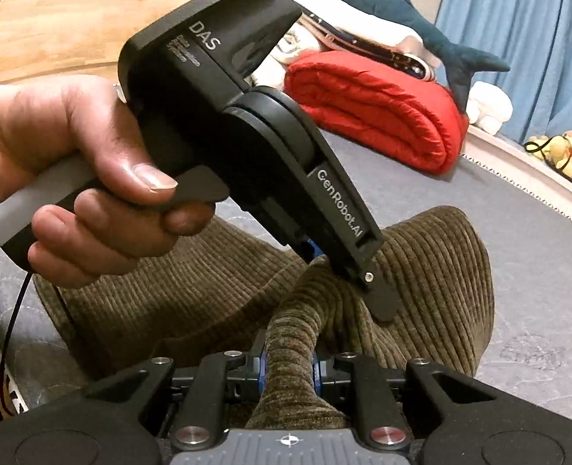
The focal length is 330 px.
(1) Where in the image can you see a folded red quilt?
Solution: [378, 106]
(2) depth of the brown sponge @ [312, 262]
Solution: not in this picture
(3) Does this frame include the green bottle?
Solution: no
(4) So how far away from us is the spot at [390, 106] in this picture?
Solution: 0.869 metres
